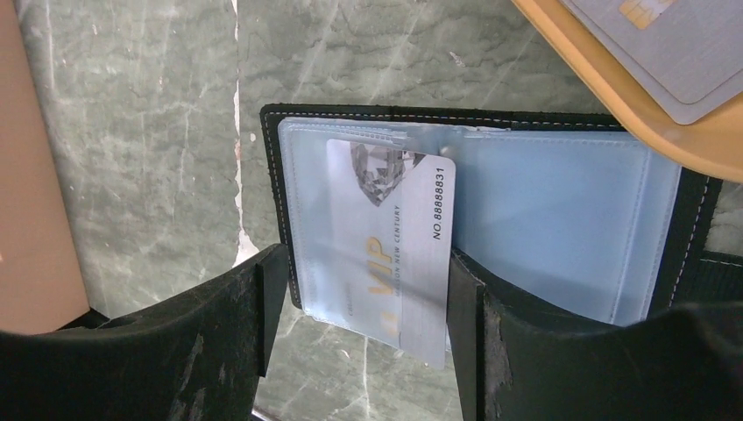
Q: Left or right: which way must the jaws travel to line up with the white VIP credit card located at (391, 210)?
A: Right
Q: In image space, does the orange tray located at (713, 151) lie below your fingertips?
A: No
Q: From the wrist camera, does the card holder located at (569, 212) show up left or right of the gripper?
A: Right
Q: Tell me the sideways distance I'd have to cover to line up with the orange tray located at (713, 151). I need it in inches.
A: Right: 3.1 inches
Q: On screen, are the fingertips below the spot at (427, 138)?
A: Yes
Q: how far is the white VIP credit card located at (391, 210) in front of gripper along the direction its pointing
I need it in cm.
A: Around 1.2 centimetres
